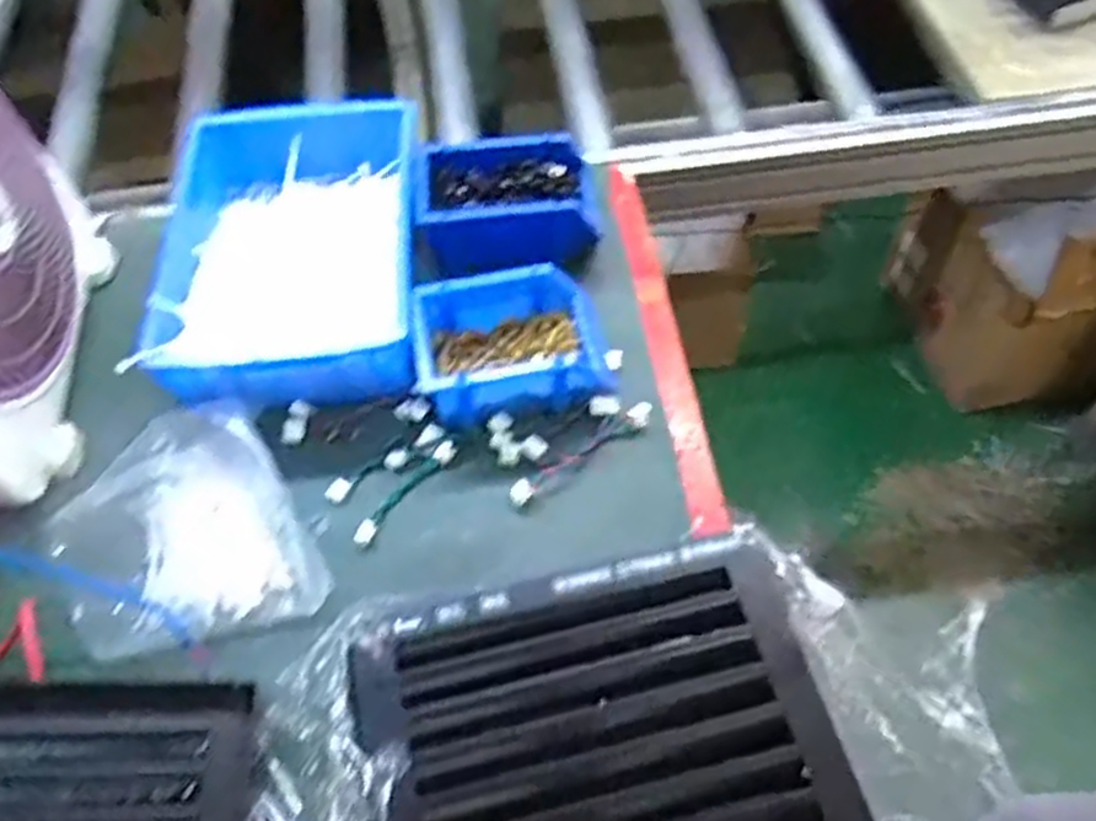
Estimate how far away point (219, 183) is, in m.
0.734
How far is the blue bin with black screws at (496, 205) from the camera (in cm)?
80.3
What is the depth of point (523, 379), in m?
0.685
